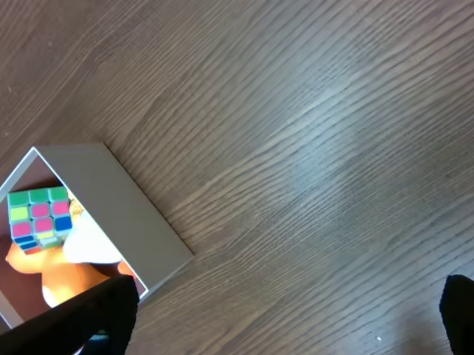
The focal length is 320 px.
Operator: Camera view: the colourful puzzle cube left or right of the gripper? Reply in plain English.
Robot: Left, I think.
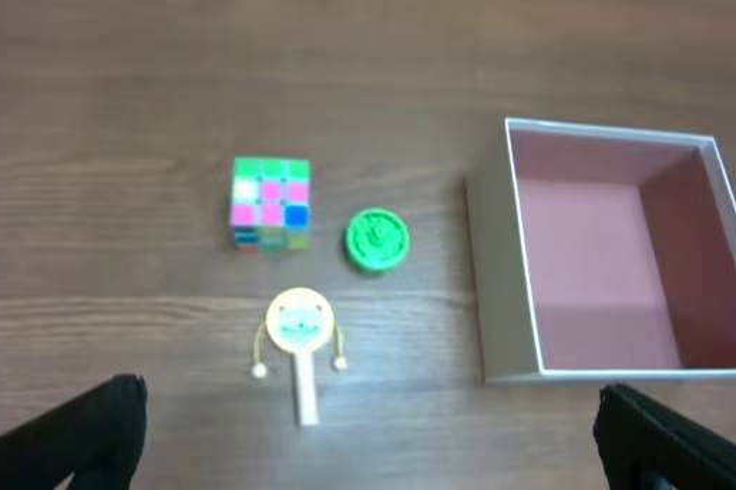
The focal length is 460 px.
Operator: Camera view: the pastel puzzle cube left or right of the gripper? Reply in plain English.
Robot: Left, I think.
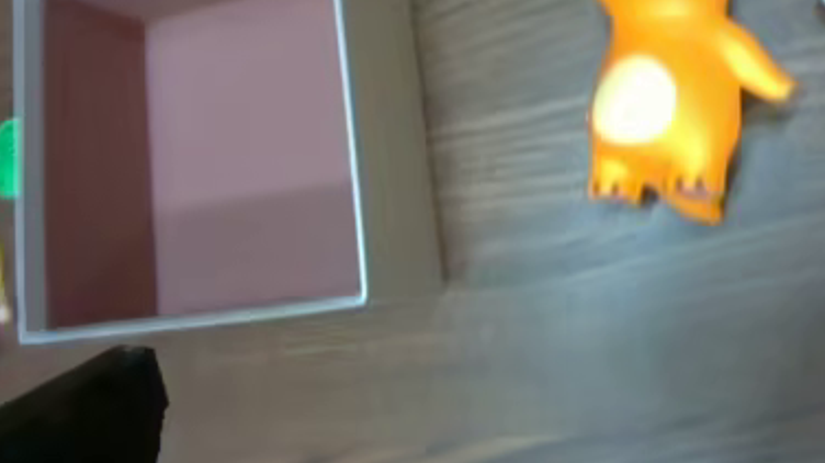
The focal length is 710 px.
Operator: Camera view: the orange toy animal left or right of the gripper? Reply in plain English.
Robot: Right, I think.
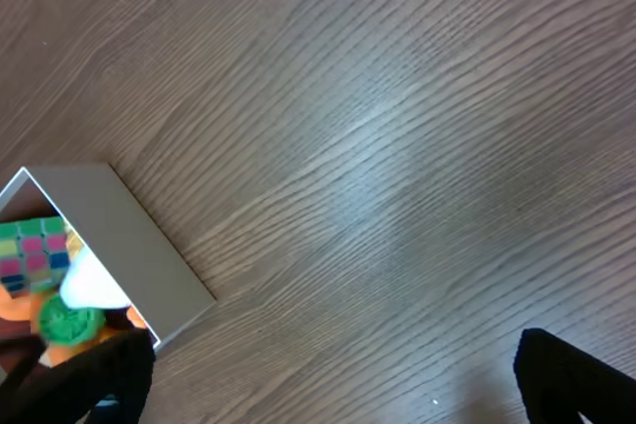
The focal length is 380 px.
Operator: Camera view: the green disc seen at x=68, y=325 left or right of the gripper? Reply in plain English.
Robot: Left, I think.
